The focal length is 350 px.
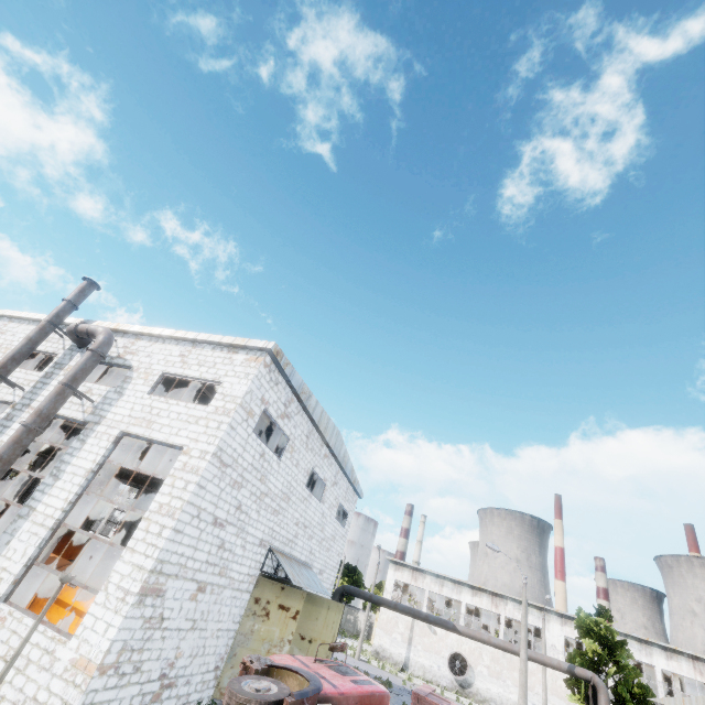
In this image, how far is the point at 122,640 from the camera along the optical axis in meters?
8.77

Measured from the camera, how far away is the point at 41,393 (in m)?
14.4

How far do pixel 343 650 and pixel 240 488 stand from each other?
5948 mm

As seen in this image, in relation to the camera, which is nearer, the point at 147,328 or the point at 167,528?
the point at 167,528

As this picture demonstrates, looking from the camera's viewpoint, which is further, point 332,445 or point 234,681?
point 332,445

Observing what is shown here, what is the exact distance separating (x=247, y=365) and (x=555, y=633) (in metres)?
45.2

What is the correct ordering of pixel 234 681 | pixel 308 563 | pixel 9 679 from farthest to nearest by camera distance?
pixel 308 563, pixel 9 679, pixel 234 681

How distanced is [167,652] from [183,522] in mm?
3813

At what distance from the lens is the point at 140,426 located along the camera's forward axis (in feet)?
40.4

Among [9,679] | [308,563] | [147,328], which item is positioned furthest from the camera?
[308,563]

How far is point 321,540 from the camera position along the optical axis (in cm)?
2097

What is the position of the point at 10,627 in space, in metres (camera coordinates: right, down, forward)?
(-8.84, 7.10, 9.11)

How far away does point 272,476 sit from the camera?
1477 centimetres

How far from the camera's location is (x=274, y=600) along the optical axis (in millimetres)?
14906

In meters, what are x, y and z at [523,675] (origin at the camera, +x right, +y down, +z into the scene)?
(9.51, 17.96, 19.58)

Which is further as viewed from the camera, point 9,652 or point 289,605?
point 289,605

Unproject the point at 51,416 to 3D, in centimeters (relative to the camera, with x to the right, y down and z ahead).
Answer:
(-1048, 224, 1227)

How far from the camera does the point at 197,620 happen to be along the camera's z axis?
11336 millimetres

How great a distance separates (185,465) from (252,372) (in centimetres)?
368

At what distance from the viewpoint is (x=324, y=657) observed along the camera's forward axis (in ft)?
59.5

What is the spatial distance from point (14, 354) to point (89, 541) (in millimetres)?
17800

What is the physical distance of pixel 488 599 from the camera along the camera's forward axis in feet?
130

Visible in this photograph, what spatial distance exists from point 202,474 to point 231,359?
172 inches
